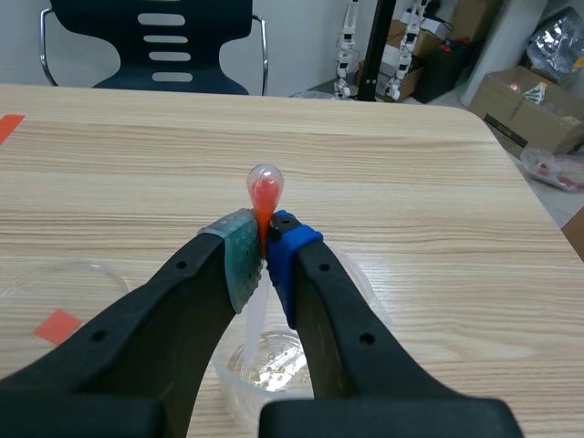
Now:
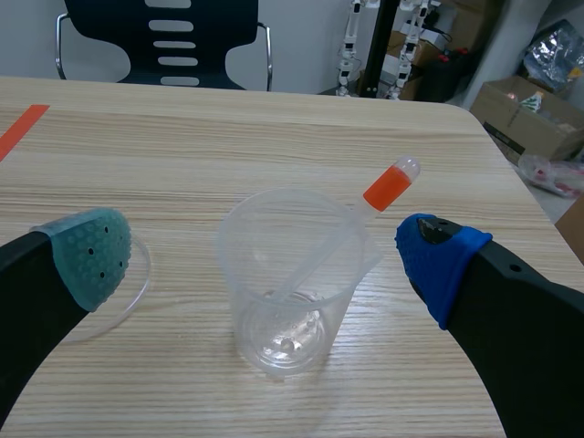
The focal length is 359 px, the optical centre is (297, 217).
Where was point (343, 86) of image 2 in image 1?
[342, 78]
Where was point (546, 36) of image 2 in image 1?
[550, 24]
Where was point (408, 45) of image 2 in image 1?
[408, 35]
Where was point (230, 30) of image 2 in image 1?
[223, 24]
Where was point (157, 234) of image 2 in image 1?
[139, 266]
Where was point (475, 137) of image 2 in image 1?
[484, 145]
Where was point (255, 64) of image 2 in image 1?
[250, 58]
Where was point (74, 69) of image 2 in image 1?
[61, 66]
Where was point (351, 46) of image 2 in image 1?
[350, 36]
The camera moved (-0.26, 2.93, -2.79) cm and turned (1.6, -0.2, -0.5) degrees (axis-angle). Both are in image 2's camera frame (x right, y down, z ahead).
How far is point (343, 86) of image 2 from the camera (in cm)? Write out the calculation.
Match in image 1: (342, 78)
Lens distortion: small
Corrected for the turn = (342, 78) rotated by (-1.6, 0.2, 0.5) degrees = (344, 90)
Shift in y = 90 − 86 = 4 px, too small to triangulate
Depth by eye ≈ 175.7 cm
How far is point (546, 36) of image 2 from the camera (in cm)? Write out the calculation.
Match in image 1: (550, 24)
Lens distortion: small
Corrected for the turn = (550, 24) rotated by (-1.6, 0.2, 0.5) degrees = (550, 38)
Shift in x = 550 − 546 = 4 px, too small to triangulate
Depth by eye ≈ 178.0 cm
